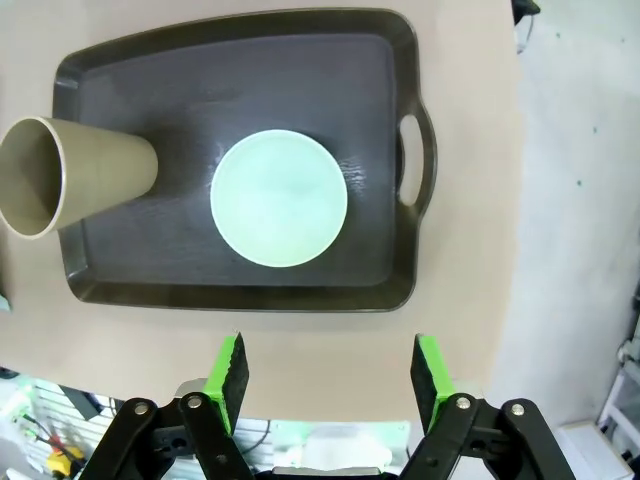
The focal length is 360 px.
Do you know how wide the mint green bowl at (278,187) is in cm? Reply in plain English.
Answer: Looks like 11.2 centimeters.
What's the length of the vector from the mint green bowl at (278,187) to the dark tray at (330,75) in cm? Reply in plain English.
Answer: They're about 12.0 centimeters apart.
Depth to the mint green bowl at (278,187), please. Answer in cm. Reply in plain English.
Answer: It's about 30.5 centimeters away.
